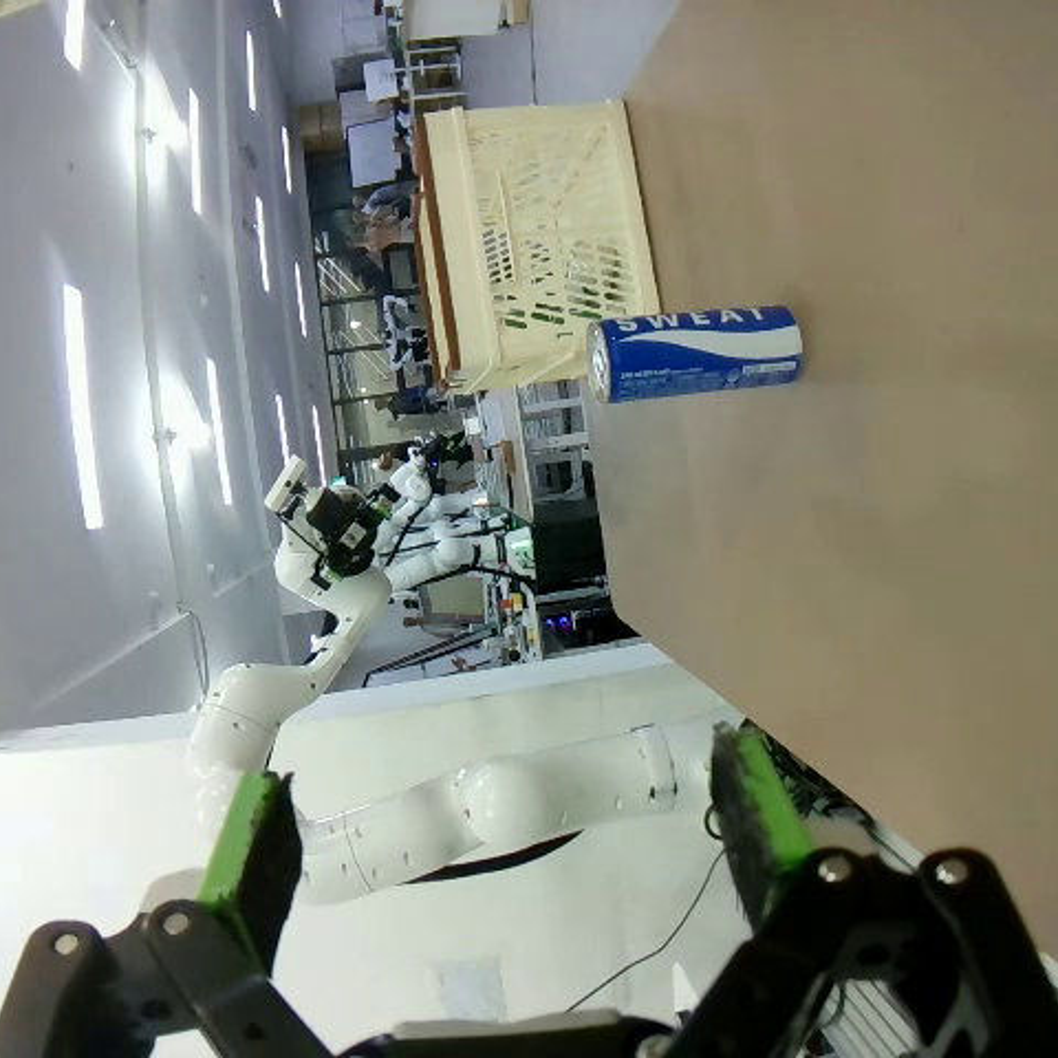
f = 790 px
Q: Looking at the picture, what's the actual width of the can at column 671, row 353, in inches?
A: Looks like 1.9 in.
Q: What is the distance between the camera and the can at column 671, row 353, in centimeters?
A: It's about 45.7 cm away.
